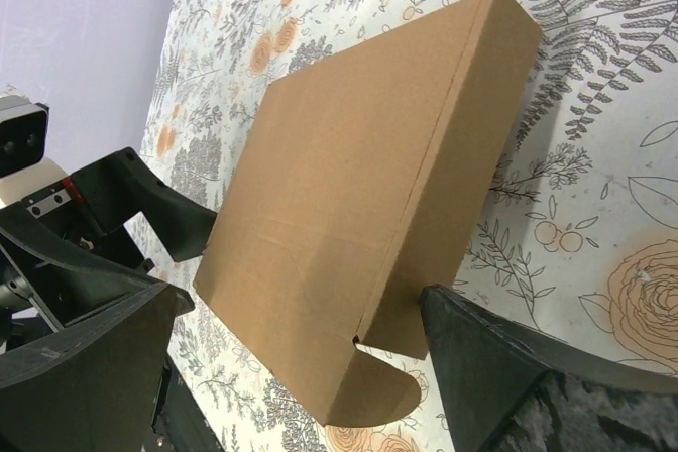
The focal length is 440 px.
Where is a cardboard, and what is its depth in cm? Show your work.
Location: (356, 196)
Edge pixels: (290, 391), (415, 20)
Apparent size = sqrt((415 - 290)^2 + (391 - 20)^2) = 391 px
True size ≈ 15.6 cm
Distance = focal length * true size / apparent size = 440 * 15.6 / 391 = 17.6 cm
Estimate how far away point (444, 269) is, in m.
0.156
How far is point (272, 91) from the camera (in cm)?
29.5
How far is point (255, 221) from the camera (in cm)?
24.8
